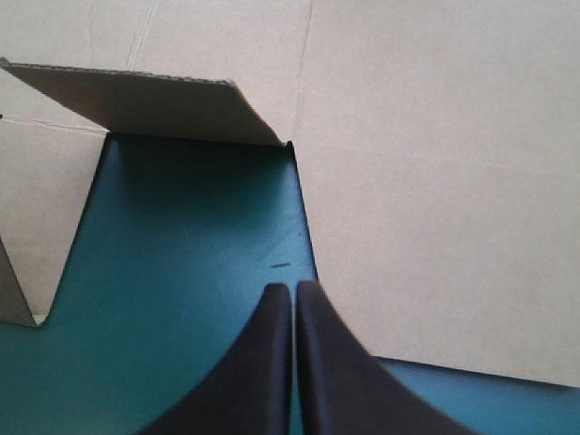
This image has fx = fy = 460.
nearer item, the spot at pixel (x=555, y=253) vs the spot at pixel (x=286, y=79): spot at pixel (x=555, y=253)
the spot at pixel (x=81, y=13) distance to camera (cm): 28.4
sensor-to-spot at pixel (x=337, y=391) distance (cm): 7.2
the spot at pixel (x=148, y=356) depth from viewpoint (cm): 21.5
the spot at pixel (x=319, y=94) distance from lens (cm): 26.1
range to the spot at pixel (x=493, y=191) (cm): 24.0
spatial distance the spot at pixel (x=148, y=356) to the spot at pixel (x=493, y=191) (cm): 18.6
